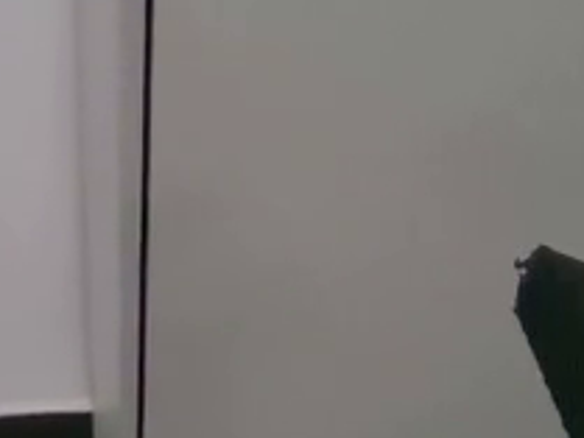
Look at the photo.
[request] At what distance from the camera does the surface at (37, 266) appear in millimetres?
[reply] About 739 mm
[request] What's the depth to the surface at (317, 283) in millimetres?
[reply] About 467 mm
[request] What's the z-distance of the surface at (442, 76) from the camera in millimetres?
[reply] About 427 mm
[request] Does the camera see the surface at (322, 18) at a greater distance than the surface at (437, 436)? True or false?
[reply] False
